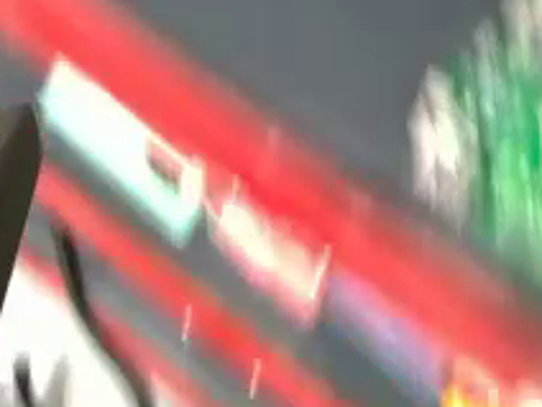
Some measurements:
**Please give distance of the spot at pixel (x=394, y=183) from the spot at pixel (x=530, y=55). [cm] No need to be exact.**
roughly 6 centimetres

**How far into the scene is the spot at pixel (x=175, y=60), counting from the camera (cm)? No need to be exact.**
The camera is 32 centimetres from the spot at pixel (x=175, y=60).

**What depth does the camera see the spot at pixel (x=530, y=55) at (cm)? No need to be exact.**
The camera is 27 centimetres from the spot at pixel (x=530, y=55).

**Do you think the spot at pixel (x=394, y=183) or the spot at pixel (x=527, y=147) is closer to the camera?**
Should be the spot at pixel (x=527, y=147).

